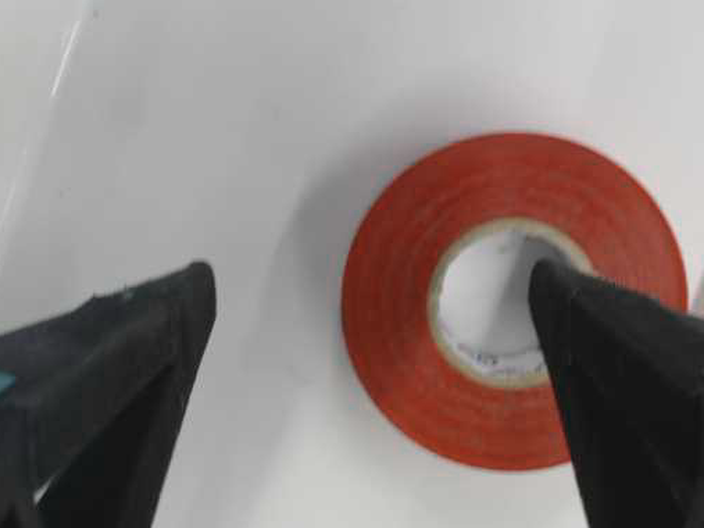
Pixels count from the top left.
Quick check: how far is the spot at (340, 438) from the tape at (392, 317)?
roughly 1.6 inches
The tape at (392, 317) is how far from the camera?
About 7.4 inches from the camera.
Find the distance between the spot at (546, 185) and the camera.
7.2 inches or so.
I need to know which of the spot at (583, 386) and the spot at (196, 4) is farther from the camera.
the spot at (196, 4)
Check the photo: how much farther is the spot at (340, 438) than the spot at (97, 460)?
Around 3.4 inches deeper.
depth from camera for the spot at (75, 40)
8.0 inches or so.
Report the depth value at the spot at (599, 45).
Looks like 7.8 inches.
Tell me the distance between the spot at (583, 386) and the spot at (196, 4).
roughly 4.9 inches
